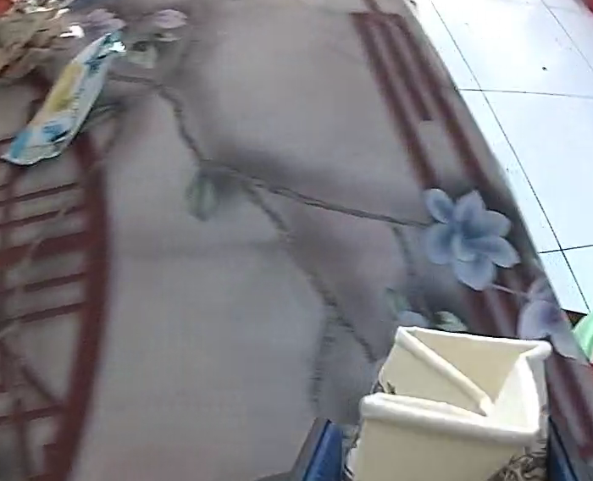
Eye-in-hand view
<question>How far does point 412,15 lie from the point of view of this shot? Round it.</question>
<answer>40 centimeters</answer>
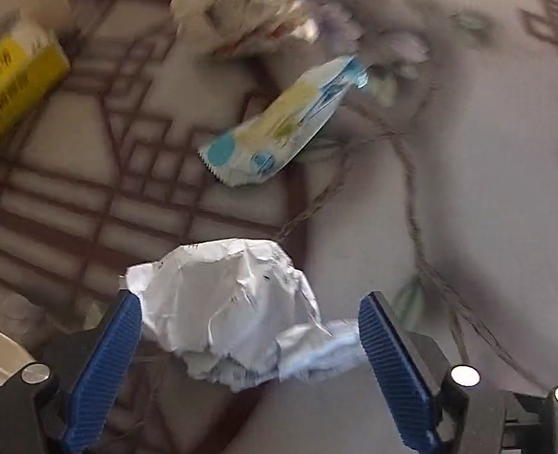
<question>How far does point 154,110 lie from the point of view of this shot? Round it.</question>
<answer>22 centimeters</answer>
